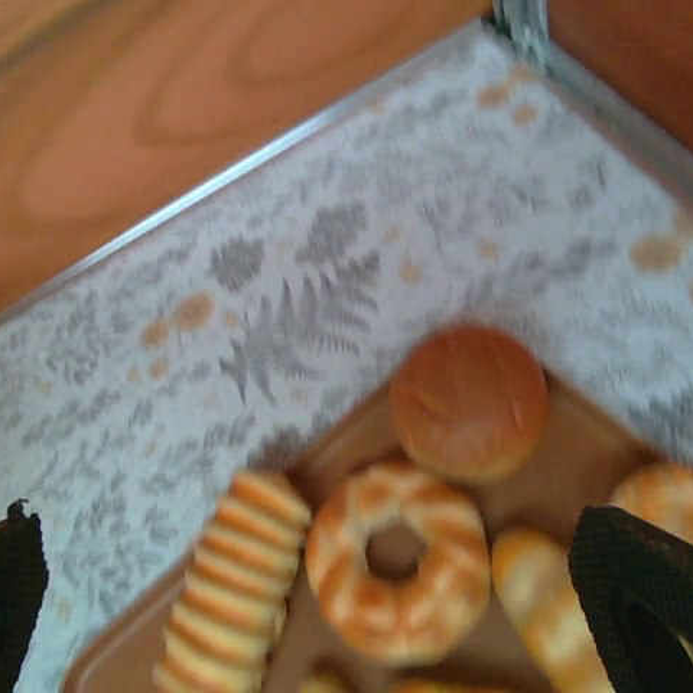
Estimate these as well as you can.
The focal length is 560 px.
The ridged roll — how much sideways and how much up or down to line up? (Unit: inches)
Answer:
1.4 left, 7.2 down
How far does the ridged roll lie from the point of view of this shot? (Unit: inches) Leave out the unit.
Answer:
12.4
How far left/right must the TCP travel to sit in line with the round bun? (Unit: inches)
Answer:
3.6 right
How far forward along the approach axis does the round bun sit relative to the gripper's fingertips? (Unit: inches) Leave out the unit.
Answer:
7.6
